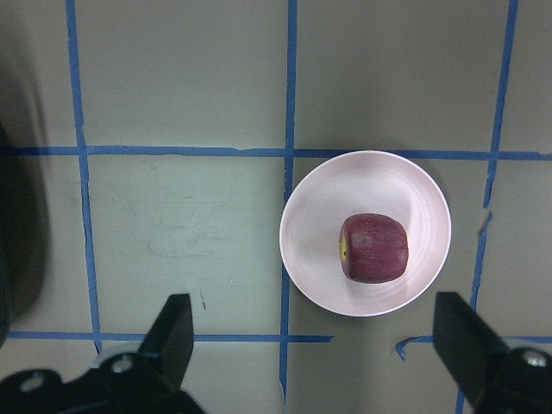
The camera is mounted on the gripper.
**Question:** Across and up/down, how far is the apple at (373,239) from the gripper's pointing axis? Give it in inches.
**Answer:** right by 2.9 in / down by 1.9 in

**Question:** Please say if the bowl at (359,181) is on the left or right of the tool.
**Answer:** right

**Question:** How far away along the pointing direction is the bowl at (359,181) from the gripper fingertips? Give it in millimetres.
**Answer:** 322 mm

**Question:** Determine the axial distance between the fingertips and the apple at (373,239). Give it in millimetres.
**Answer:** 248 mm

